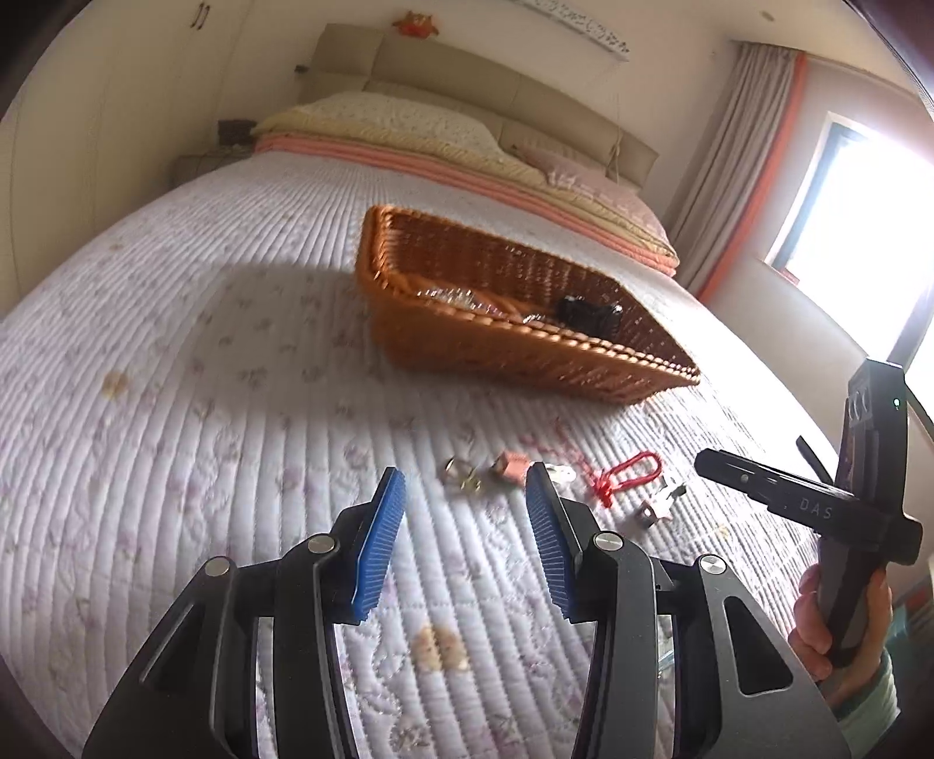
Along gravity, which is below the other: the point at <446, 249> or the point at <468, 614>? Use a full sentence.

Of the point at <446, 249> and the point at <468, 614>, the point at <468, 614> is lower.

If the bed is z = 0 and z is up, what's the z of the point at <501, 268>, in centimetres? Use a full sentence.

The point at <501, 268> is 3.7 centimeters above the bed.

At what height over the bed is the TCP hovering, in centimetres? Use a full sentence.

To bring its tips level with the bed, the hand must descend 3.7 centimeters.

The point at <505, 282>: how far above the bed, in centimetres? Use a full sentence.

The point at <505, 282> is 2.5 centimeters above the bed.

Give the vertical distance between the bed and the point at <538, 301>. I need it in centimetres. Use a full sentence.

Relative to the bed, the height of the point at <538, 301> is 1.7 centimeters.

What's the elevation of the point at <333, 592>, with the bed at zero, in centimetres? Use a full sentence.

Relative to the bed, the height of the point at <333, 592> is 5.8 centimeters.

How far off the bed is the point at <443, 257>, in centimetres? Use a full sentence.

Measured up from the bed, the point at <443, 257> is at 3.2 centimeters.

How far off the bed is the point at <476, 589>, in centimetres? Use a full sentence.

Relative to the bed, the height of the point at <476, 589> is 0.0 centimeters.

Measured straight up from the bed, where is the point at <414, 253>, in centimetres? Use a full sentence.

Measured up from the bed, the point at <414, 253> is at 2.9 centimeters.

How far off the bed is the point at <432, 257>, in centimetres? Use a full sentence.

The point at <432, 257> is 3.0 centimeters above the bed.

